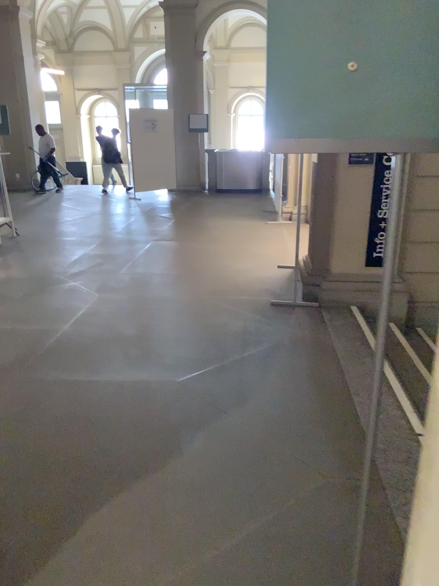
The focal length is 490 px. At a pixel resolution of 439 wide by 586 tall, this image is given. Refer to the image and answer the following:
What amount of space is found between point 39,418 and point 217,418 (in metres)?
0.95

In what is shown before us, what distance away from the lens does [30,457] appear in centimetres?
229

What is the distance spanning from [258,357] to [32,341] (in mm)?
1672

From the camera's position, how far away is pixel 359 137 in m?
0.87

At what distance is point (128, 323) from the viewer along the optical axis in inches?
153

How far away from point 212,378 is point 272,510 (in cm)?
115

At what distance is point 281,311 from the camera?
4.09 meters

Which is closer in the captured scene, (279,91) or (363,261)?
(279,91)

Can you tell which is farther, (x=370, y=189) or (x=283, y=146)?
(x=370, y=189)

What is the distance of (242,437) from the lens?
2441 mm

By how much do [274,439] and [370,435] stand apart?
53.9 inches

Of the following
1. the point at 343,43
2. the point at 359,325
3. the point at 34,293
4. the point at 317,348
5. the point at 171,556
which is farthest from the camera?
the point at 34,293

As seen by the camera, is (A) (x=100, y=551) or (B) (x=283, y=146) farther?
(A) (x=100, y=551)

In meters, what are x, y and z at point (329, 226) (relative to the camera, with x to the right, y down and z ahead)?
(0.94, -0.56, 4.20)

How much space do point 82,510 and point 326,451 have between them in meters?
1.13

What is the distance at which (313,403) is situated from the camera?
2738 mm

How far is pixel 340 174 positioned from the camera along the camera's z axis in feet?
13.1

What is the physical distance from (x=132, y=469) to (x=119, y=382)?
836 millimetres

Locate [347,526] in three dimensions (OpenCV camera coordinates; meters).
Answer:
(0.49, 0.90, 1.87)

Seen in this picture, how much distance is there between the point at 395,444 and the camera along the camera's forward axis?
90.7 inches

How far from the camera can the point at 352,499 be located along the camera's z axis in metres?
2.01

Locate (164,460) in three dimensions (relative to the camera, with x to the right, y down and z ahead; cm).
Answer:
(-26, 79, 228)

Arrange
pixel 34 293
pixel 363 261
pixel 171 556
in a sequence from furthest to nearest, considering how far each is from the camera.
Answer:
pixel 34 293 > pixel 363 261 > pixel 171 556
